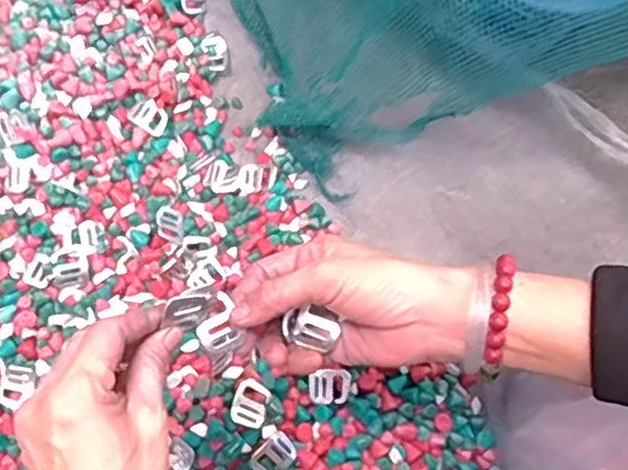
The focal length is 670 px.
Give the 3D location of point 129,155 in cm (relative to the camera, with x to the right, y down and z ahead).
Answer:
(-15.6, -6.7, 56.3)

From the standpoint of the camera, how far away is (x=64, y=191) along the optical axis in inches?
20.85

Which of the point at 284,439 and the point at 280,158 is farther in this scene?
the point at 280,158

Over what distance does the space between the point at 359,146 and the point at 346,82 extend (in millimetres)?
62

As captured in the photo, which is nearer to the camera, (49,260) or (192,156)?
(49,260)

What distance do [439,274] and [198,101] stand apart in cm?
34.8

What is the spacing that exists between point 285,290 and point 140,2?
40.1cm

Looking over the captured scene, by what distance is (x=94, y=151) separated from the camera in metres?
0.547

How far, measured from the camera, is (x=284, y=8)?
571 mm

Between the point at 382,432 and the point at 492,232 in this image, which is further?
the point at 492,232

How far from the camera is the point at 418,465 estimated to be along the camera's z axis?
1.660 ft

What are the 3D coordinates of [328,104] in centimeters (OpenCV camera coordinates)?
(1.2, -11.1, 57.1)

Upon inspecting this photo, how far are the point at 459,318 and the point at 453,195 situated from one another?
26.4cm

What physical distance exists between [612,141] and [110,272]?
0.431 metres

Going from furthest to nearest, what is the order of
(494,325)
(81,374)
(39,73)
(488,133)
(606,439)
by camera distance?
(488,133) → (39,73) → (606,439) → (494,325) → (81,374)

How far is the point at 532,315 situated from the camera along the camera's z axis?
1.117ft

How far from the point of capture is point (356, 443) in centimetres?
50.3

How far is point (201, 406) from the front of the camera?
19.40 inches

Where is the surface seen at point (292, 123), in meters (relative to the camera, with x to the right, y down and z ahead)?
(-0.019, -0.099, 0.598)

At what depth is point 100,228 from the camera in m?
0.533

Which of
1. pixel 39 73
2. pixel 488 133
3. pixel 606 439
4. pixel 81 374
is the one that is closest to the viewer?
pixel 81 374

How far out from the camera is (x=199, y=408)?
0.492m

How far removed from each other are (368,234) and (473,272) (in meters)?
0.244
